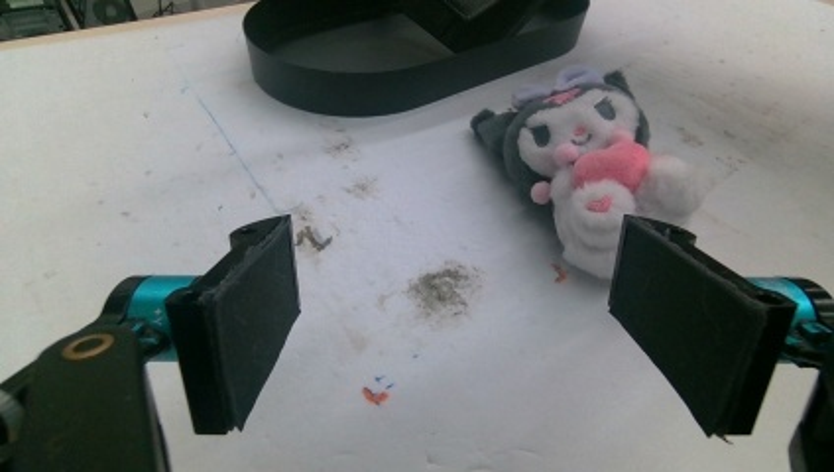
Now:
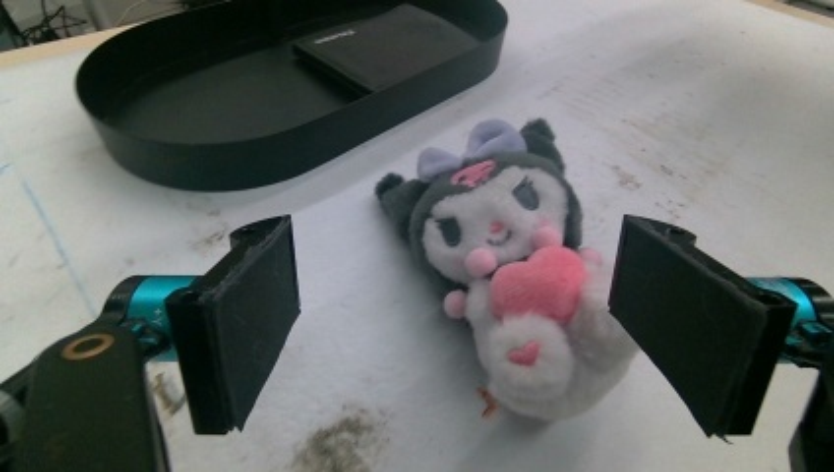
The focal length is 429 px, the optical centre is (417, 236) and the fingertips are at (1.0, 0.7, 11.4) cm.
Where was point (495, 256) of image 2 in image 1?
[577, 149]
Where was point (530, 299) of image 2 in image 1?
[606, 171]
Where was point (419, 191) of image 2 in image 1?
[511, 117]
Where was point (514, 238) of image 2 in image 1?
[593, 140]
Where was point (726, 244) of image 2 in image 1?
[781, 194]
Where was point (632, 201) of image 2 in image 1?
[693, 154]
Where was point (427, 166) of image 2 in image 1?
[522, 94]
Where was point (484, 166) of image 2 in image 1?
[570, 92]
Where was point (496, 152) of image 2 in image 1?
[581, 84]
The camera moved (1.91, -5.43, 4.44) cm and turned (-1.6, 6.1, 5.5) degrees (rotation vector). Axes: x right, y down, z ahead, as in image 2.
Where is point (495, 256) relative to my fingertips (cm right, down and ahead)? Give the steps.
Same point in image 1: (577, 149)
Lens distortion: small
Without the rotation = (577, 149) rotated by (1.6, -6.1, -5.5) degrees = (518, 127)
Disparity in y = 127 - 256 = -129 px
Pixels from centre = 127 - 236 = -109 px
Depth = (focal length · move down - pixels from centre · move ahead) / disparity = (429 · (-5.43) - (-109) · 4.44) / (-129) = (-2329.47 - (-483.96)) / (-129) = -1845.51 / (-129) = 14.3 cm
Right of the camera = (x - centre x) · depth / focal length = (495 - 417) · 14.3 / 429 = 2.6 cm
Down from the camera = (y - centre y) · depth / focal length = (256 - 236) · 14.3 / 429 = 0.7 cm
Offset = (right, down, depth) - fingertips = (2.6, 0.7, 14.3) - (1.0, 0.7, 11.4) = (1.6, 0.0, 2.9) cm
If I closed now, would that point be between the fingertips? no
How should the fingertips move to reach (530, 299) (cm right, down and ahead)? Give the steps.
Same point in image 1: (606, 171)
Lens distortion: small
Without the rotation = (606, 171) rotated by (1.6, -6.1, -5.5) degrees = (547, 146)
Disparity in y = 146 - 299 = -153 px
Pixels from centre = 146 - 236 = -90 px
Depth = (focal length · move down - pixels from centre · move ahead) / disparity = (429 · (-5.43) - (-90) · 4.44) / (-153) = (-2329.47 - (-399.6)) / (-153) = -1929.87 / (-153) = 12.6 cm
Right of the camera = (x - centre x) · depth / focal length = (530 - 417) · 12.6 / 429 = 3.3 cm
Down from the camera = (y - centre y) · depth / focal length = (299 - 236) · 12.6 / 429 = 1.9 cm
Offset = (right, down, depth) - fingertips = (3.3, 1.9, 12.6) - (1.0, 0.7, 11.4) = (2.3, 1.2, 1.2) cm
If I closed now, would that point be between the fingertips? maybe
